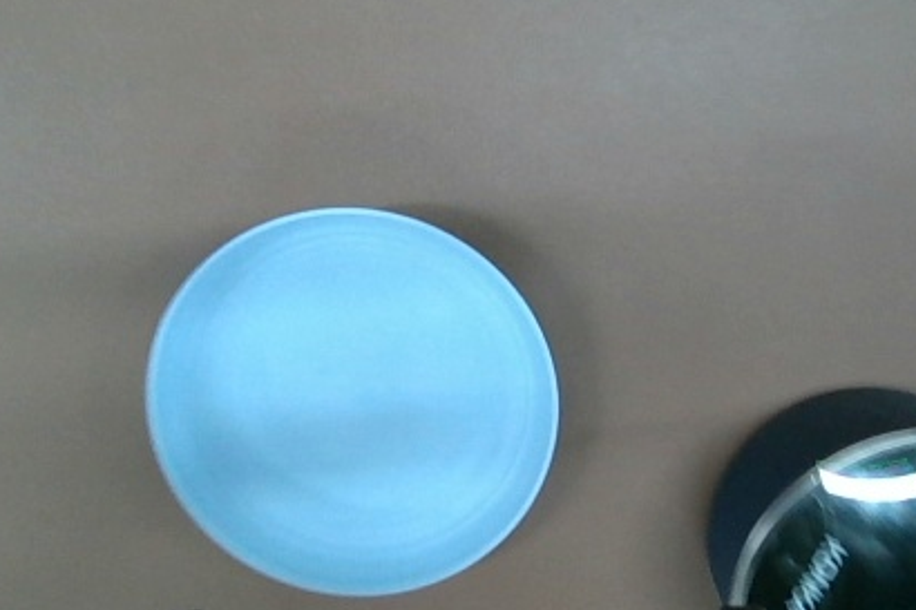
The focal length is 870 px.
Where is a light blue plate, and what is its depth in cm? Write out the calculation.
Position in the image: (354, 407)
Edges: (148, 401), (557, 401)
Size in pixels = 557 - 148 = 409 px
Actual size ≈ 19.7 cm
Depth = focal length * actual size / size in pixels = 870 * 19.7 / 409 = 41.9 cm
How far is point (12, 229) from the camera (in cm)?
42.7
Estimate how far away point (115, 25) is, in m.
0.407
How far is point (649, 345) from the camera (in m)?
0.430
